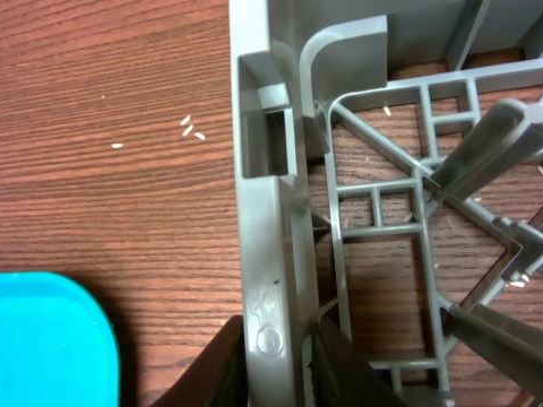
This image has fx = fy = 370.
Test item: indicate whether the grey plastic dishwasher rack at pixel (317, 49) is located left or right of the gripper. right
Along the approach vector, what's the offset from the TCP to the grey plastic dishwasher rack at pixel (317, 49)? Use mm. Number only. 64
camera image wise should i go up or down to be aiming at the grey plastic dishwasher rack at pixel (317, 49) up
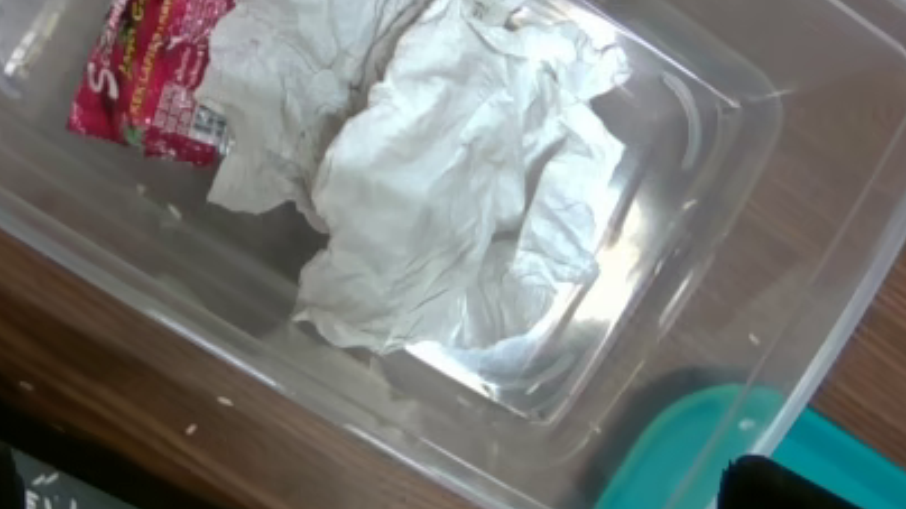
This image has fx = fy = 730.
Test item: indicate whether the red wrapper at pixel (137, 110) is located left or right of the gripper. left
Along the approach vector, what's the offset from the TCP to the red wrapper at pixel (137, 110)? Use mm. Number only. 183
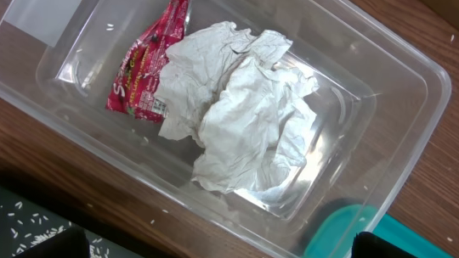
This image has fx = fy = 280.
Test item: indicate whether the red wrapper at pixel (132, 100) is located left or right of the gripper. left
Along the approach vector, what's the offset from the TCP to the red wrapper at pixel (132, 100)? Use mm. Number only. 188
